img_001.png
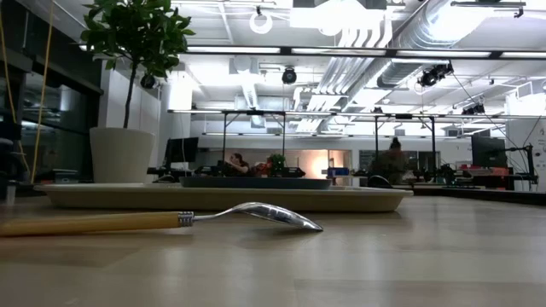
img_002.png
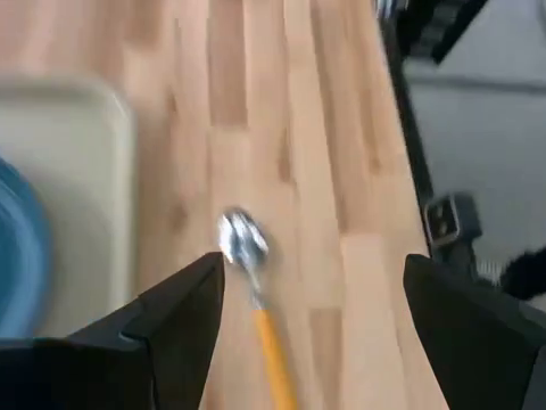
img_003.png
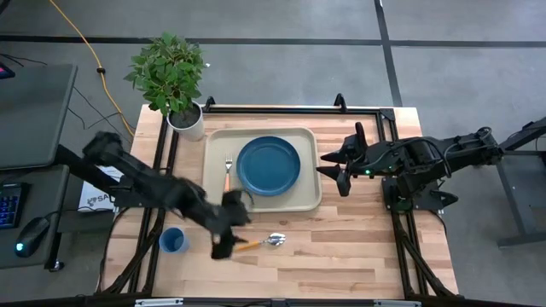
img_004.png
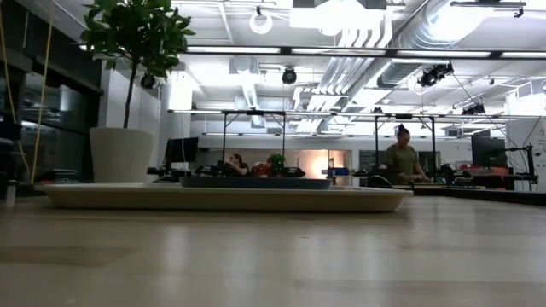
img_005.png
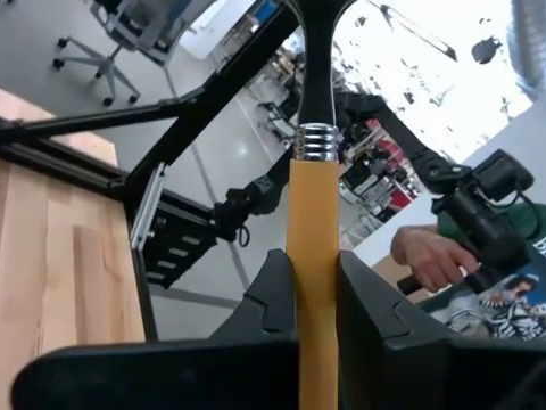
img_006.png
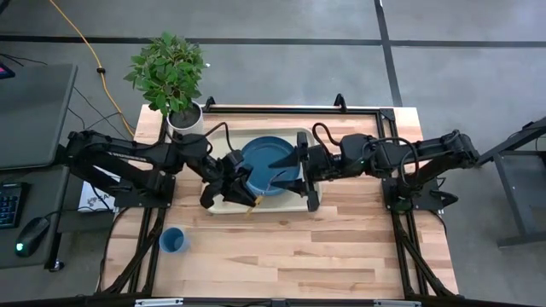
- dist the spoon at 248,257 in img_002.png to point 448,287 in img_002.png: 0.275m.
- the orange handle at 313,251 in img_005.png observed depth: 0.100m.
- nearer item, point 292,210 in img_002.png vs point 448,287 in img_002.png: Point 448,287 in img_002.png.
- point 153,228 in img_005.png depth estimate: 0.756m.
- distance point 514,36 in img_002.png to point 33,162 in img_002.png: 2.263m.
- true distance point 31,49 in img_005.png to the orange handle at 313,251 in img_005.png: 3.285m.
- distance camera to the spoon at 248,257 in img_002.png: 0.347m.
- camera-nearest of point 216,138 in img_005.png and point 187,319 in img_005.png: Point 187,319 in img_005.png.
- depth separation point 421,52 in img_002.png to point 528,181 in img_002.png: 0.808m.
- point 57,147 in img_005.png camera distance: 0.630m.
